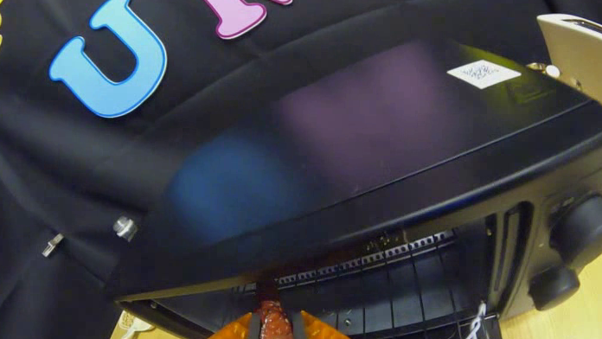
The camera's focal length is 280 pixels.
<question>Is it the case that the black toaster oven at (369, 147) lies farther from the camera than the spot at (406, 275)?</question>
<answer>Nope</answer>
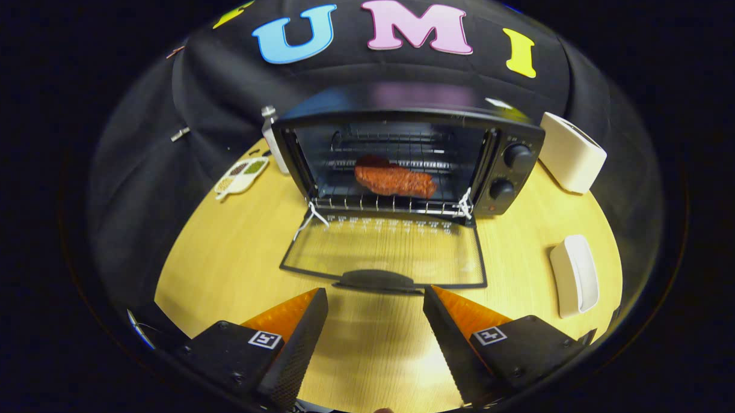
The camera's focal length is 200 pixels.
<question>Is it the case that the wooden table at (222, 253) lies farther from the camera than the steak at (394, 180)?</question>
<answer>Yep</answer>
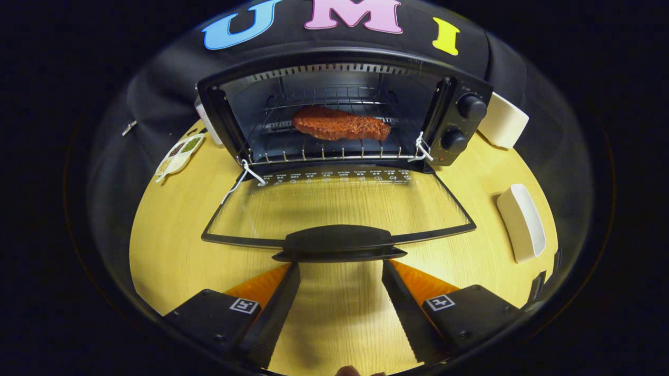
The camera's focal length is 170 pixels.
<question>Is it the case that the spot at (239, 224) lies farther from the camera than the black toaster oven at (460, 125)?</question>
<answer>Yep</answer>
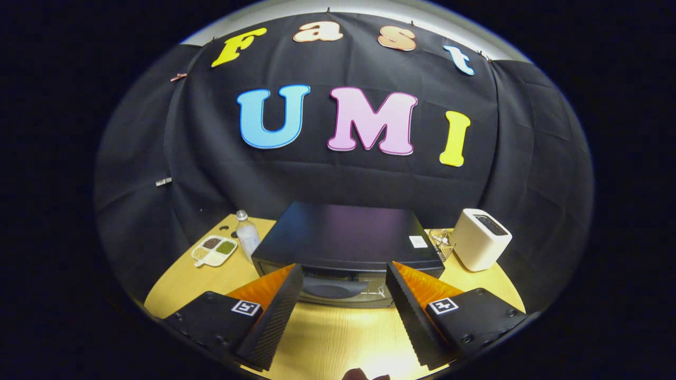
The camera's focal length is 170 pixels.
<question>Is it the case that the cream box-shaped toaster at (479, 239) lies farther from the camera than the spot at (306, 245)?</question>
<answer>Yep</answer>
